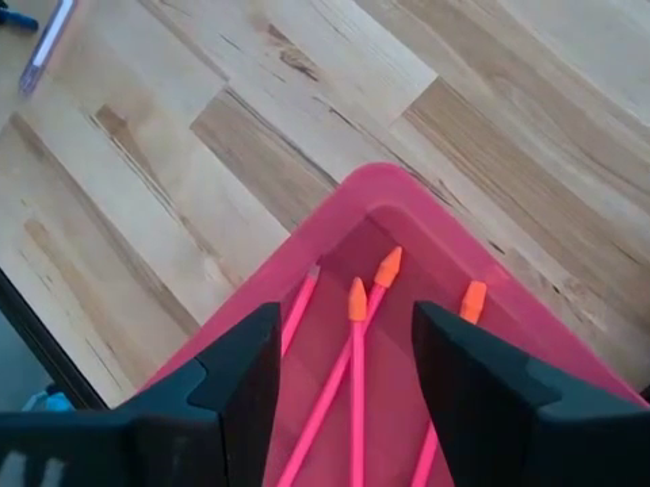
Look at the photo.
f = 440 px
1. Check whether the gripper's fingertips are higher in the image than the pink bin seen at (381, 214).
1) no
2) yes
1
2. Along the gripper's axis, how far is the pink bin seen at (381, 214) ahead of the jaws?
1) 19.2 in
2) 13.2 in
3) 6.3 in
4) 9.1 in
3
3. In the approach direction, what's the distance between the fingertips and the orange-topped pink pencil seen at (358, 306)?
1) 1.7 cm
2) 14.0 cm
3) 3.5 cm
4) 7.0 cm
2
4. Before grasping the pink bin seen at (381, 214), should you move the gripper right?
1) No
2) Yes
2
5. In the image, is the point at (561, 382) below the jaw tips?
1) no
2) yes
2
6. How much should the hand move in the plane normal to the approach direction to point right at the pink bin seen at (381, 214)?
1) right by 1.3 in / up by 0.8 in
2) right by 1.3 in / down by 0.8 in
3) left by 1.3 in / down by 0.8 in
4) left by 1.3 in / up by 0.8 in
2
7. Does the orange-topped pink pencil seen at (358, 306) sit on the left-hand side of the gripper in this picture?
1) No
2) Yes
1
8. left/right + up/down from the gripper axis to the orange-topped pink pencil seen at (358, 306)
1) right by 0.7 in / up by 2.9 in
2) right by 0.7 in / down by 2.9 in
2
